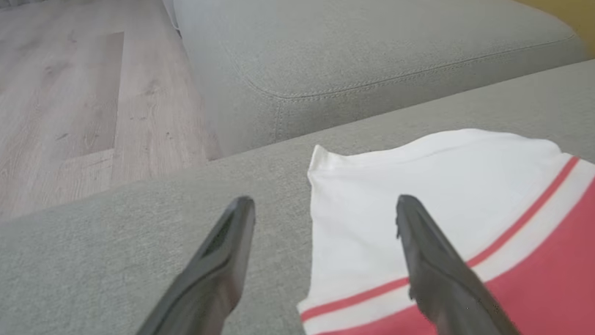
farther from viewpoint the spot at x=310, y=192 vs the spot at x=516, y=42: spot at x=516, y=42
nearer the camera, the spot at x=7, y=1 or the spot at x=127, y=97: spot at x=127, y=97
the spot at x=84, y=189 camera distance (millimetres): 846
